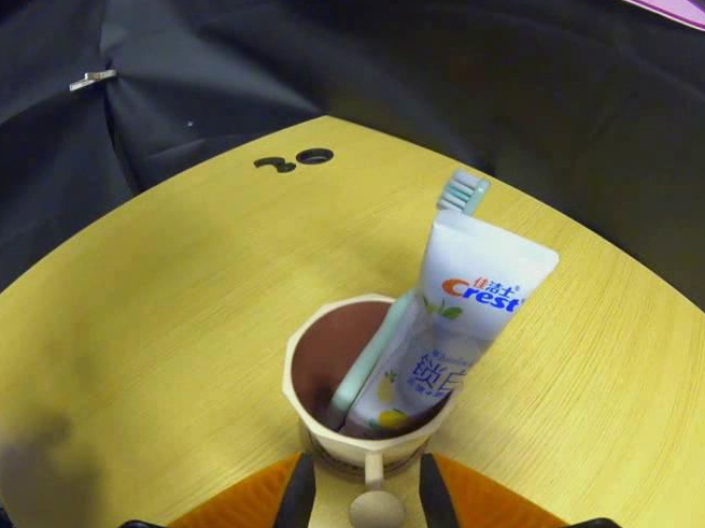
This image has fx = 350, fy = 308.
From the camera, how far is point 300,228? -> It's 0.371 meters away.
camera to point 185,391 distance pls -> Roughly 0.236 meters.
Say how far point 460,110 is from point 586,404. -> approx 0.383 meters
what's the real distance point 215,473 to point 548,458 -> Estimated: 0.238 meters.
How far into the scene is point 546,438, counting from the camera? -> Point 546,438 sits about 0.189 meters away.
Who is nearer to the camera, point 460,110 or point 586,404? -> Should be point 586,404.
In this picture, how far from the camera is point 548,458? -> Close to 0.177 meters.
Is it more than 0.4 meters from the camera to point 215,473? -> No
